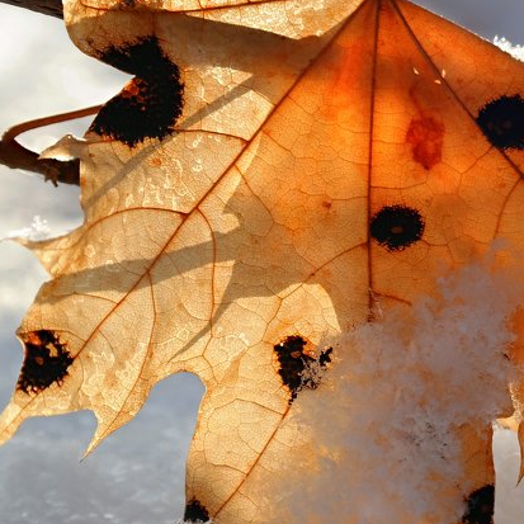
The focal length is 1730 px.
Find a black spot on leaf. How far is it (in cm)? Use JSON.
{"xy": [141, 94], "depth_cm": 19.8}
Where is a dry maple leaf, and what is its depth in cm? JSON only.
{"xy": [369, 223], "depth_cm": 20.7}
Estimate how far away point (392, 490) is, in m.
0.201
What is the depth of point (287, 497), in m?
0.202
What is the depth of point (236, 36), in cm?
20.0
